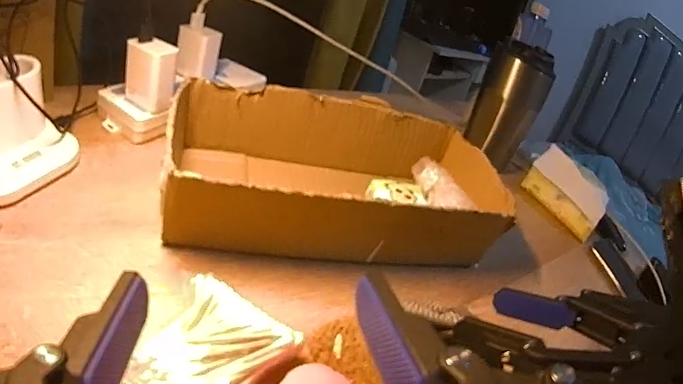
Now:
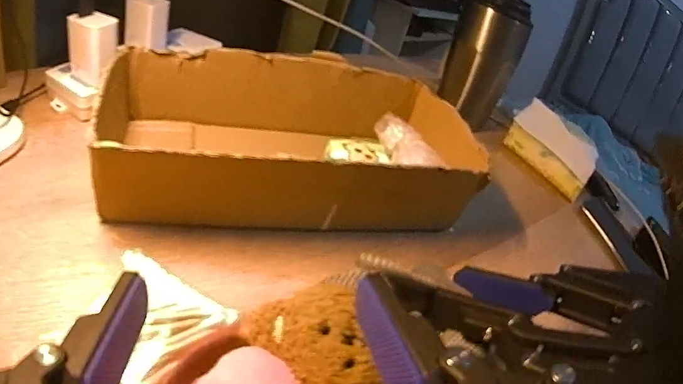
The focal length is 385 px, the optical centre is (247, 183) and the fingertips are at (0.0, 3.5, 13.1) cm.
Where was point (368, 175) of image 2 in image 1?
[412, 216]
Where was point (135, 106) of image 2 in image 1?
[191, 135]
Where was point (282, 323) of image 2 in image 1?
[341, 340]
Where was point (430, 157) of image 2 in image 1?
[463, 200]
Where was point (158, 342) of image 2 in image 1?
[237, 360]
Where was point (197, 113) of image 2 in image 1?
[251, 146]
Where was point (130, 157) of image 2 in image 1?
[208, 188]
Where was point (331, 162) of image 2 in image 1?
[382, 203]
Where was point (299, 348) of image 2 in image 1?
[358, 361]
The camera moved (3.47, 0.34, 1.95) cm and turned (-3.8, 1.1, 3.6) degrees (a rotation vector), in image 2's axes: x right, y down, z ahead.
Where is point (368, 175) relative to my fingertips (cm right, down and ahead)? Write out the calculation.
Match in image 1: (412, 216)
Lens distortion: too large to triangulate
Depth by eye ≈ 21.2 cm
Right of the camera ≈ 6.9 cm
Down from the camera ≈ -0.5 cm
Offset = (right, down, depth) − fingertips = (6.9, -0.5, 21.2) − (0.0, 3.5, 13.1) = (6.9, -4.0, 8.1) cm
Between the fingers? no
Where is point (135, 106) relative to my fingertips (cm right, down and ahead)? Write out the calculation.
Match in image 1: (191, 135)
Lens distortion: too large to triangulate
Depth by eye ≈ 30.4 cm
Right of the camera ≈ -9.2 cm
Down from the camera ≈ -6.3 cm
Offset = (right, down, depth) − fingertips = (-9.2, -6.3, 30.4) − (0.0, 3.5, 13.1) = (-9.2, -9.8, 17.3) cm
Between the fingers? no
